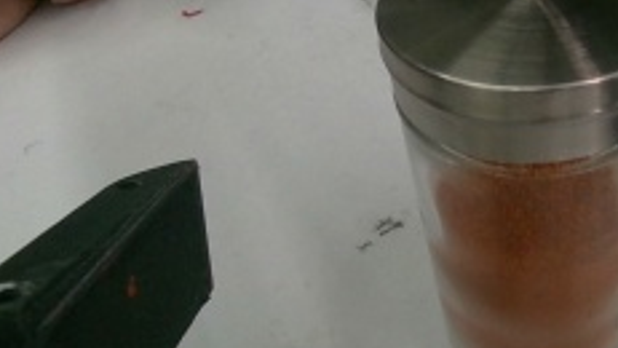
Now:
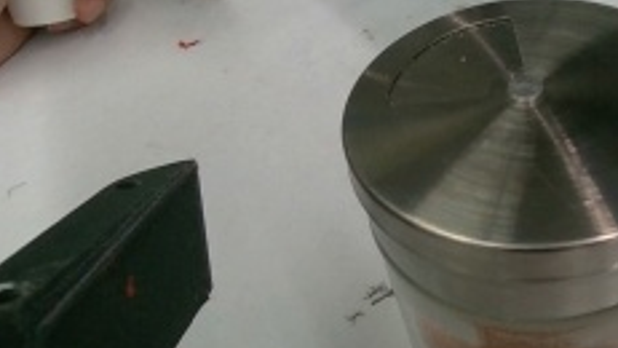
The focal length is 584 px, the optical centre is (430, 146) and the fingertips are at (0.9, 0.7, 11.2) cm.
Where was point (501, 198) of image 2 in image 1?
[511, 57]
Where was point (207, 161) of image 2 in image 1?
[216, 119]
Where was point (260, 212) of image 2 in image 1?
[271, 160]
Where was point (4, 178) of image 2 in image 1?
[20, 137]
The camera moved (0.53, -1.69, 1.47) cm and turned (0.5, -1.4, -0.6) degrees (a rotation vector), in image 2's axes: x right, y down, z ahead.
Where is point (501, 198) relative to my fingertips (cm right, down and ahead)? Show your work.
In image 1: (511, 57)
Lens distortion: small
Corrected for the turn = (511, 57) rotated by (-0.5, 1.4, 0.6) degrees = (526, 63)
Disparity in y = 63 − 198 = -135 px
Pixels from centre = 63 − 146 = -83 px
Depth = (focal length × move down − pixels from centre × move ahead) ÷ disparity = (584 × (-1.69) − (-83) × 1.47) ÷ (-135) = (-986.96 − (-122.01)) ÷ (-135) = -864.95 ÷ (-135) = 6.4 cm
Right of the camera = (x − centre x) × depth ÷ focal length = (501 − 430) × 6.4 ÷ 584 = 0.8 cm
Down from the camera = (y − centre y) × depth ÷ focal length = (198 − 146) × 6.4 ÷ 584 = 0.6 cm
From the fingertips = (right, down, depth) − fingertips = (0.8, 0.6, 6.4) − (0.9, 0.7, 11.2) = (-0.1, -0.1, -4.8) cm
If I closed now, would that point be between the fingertips? maybe
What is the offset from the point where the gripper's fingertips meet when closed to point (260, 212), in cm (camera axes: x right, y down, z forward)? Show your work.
In image 1: (271, 160)
Lens distortion: small
Corrected for the turn = (271, 160) rotated by (-0.5, 1.4, 0.6) degrees = (286, 163)
Disparity in y = 163 − 212 = -49 px
Pixels from centre = 163 − 146 = 17 px
Depth = (focal length × move down − pixels from centre × move ahead) ÷ disparity = (584 × (-1.69) − 17 × 1.47) ÷ (-49) = (-986.96 − 24.99) ÷ (-49) = -1011.95 ÷ (-49) = 20.7 cm
Right of the camera = (x − centre x) × depth ÷ focal length = (260 − 430) × 20.7 ÷ 584 = -6.0 cm
Down from the camera = (y − centre y) × depth ÷ focal length = (212 − 146) × 20.7 ÷ 584 = 2.3 cm
From the fingertips = (right, down, depth) − fingertips = (-6.0, 2.3, 20.7) − (0.9, 0.7, 11.2) = (-6.9, 1.6, 9.5) cm
If I closed now, would that point be between the fingertips? no
